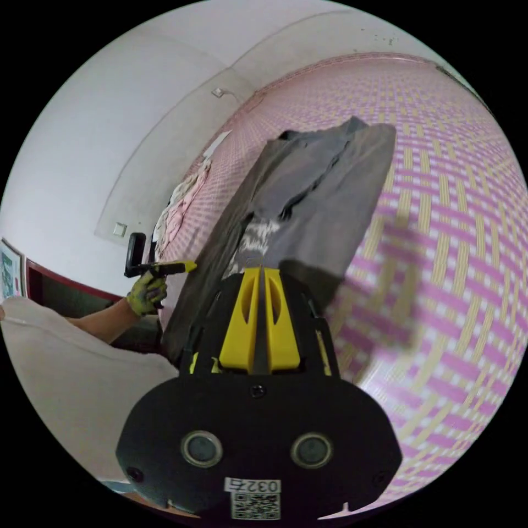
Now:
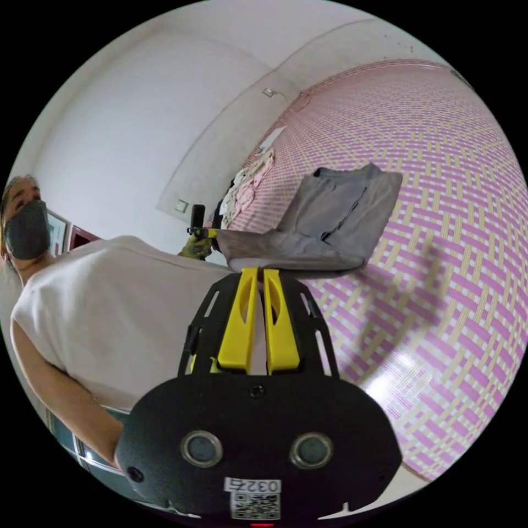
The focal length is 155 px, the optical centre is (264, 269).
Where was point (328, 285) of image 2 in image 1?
hidden
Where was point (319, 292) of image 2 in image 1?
hidden
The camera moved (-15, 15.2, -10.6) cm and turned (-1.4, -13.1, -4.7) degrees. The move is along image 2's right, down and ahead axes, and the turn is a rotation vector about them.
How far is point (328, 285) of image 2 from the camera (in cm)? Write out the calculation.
Match in image 1: hidden, so can't triangulate
Depth ≈ 29.4 cm
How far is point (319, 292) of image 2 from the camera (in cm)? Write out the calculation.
Match in image 1: hidden, so can't triangulate
Depth ≈ 30.6 cm
